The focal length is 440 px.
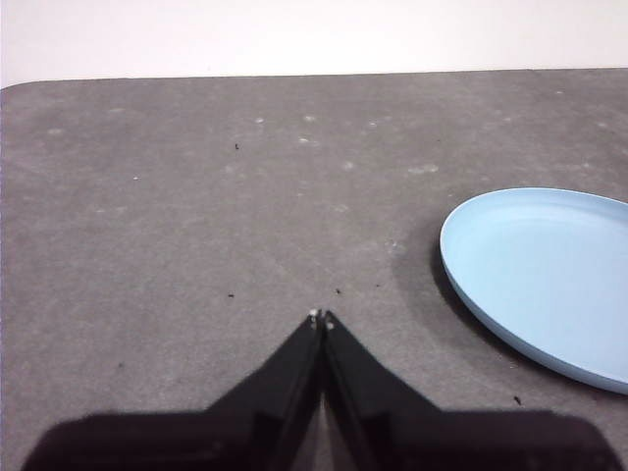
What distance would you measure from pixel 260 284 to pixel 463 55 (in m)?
0.63

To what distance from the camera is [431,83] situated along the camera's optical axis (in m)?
0.71

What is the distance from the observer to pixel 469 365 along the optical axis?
0.25 metres

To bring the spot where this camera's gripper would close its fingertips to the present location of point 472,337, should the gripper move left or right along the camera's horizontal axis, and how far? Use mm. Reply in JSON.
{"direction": "right", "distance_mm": 91}

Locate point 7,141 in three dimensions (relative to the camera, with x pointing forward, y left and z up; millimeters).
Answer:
(490, 345, 104)

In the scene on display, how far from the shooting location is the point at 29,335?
0.26m

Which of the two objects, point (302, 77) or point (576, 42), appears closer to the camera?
point (302, 77)

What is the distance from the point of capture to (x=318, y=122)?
56.3 cm

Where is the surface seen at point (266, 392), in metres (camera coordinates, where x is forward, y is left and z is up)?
(0.085, 0.010, -0.030)

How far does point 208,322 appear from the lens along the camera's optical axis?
0.902 ft

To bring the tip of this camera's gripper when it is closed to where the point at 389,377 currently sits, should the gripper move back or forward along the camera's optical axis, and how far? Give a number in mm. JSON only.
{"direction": "back", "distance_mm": 42}

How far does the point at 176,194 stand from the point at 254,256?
0.397ft

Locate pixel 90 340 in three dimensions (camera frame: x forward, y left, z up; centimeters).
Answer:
(26.1, 13.5, -6.1)

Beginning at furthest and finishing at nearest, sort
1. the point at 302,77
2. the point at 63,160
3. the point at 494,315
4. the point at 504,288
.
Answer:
the point at 302,77
the point at 63,160
the point at 504,288
the point at 494,315

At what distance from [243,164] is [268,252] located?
15.7 centimetres

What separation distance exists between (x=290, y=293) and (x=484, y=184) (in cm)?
24.2

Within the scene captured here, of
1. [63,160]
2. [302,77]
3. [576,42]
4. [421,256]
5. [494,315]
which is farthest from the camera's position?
[576,42]

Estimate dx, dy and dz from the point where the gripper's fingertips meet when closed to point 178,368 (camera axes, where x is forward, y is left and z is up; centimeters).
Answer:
(11.4, 7.9, -4.6)

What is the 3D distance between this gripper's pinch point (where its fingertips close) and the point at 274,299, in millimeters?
164

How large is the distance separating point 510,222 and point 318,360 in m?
0.30

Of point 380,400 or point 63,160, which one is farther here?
point 63,160

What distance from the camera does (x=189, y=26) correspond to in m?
0.67

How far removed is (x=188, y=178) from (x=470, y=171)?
0.28 metres

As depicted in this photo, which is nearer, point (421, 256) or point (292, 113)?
point (421, 256)

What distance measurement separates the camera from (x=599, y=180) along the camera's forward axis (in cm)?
45.2

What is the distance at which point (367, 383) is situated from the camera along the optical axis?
0.290ft

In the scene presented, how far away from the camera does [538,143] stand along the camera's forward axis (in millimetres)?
522
